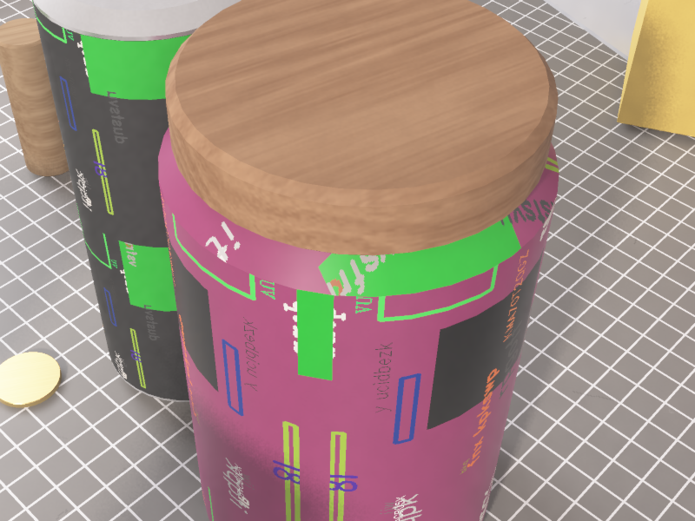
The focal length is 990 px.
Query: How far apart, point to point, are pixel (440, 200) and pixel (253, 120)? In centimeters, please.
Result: approx. 3.7 cm
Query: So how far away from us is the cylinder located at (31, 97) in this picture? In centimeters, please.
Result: approx. 35.4 cm
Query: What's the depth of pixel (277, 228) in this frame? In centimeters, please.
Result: approx. 17.1 cm
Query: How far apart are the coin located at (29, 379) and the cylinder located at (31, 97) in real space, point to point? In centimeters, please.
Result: approx. 10.7 cm
